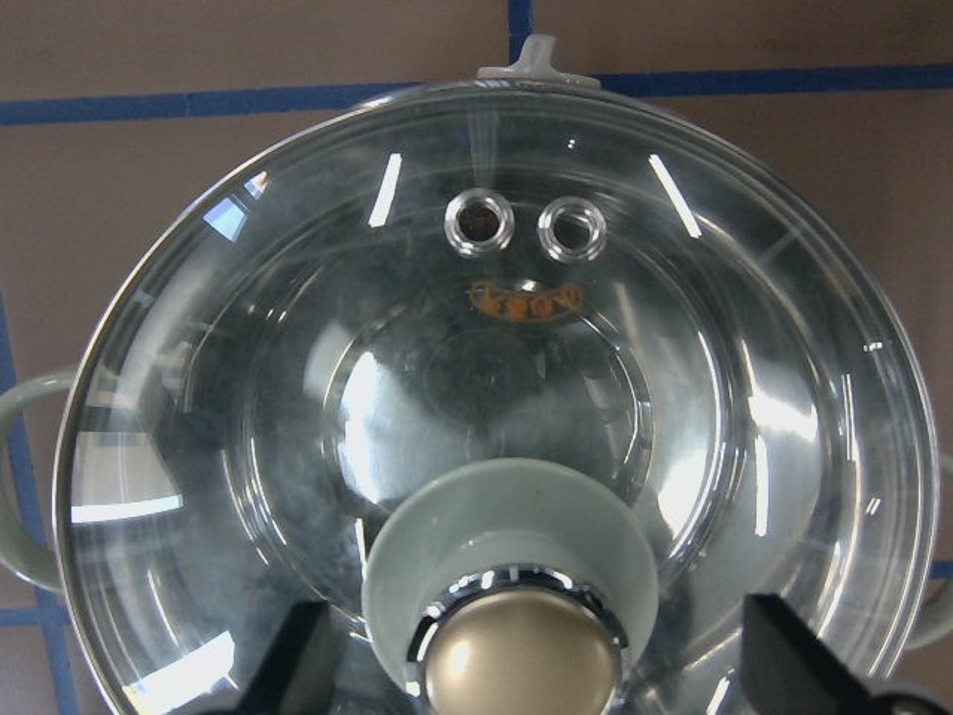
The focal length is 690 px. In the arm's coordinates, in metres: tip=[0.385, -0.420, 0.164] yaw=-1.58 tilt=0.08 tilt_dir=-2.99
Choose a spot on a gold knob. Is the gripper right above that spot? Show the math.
Gold knob: pixel (521, 651)
Spot straight below the gripper: (532, 611)
Error right in the picture ~ -0.005 m
Error up in the picture ~ 0.009 m, after correcting for the viewing angle (in raw pixels, the point is below the landing spot)
Picture right, in the arm's axes = (cos(yaw), sin(yaw)) = (cos(-1.58), sin(-1.58)) = (-0.009, -1.000)
Picture up, in the arm's axes = (-sin(yaw), cos(yaw)) = (1.000, -0.009)
Move = error right * picture right + error up * picture up = -0.005 * (-0.009, -1.000) + 0.009 * (1.000, -0.009) = (0.009, 0.005) m
Goal = tip + move = (0.385, -0.420) + (0.009, 0.005) = (0.394, -0.415) m
Length of the move = sqrt(0.009**2 + 0.005**2) = 0.010 m
Lined up (within 0.02 m)? 0.010 < 0.02, so yes
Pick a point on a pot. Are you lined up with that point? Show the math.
Pot: pixel (504, 326)
Spot straight below the gripper: (532, 611)
Error right in the picture ~ -0.003 m
Error up in the picture ~ 0.055 m
Picture right, in the arm's axes = (cos(yaw), sin(yaw)) = (cos(-1.58), sin(-1.58)) = (-0.009, -1.000)
Picture up, in the arm's axes = (-sin(yaw), cos(yaw)) = (1.000, -0.009)
Move = error right * picture right + error up * picture up = -0.003 * (-0.009, -1.000) + 0.055 * (1.000, -0.009) = (0.055, 0.003) m
Goal = tip + move = (0.385, -0.420) + (0.055, 0.003) = (0.440, -0.417) m
Length of the move = sqrt(0.055**2 + 0.003**2) = 0.055 m
Lined up (within 0.02 m)? 0.055 >= 0.02, so no
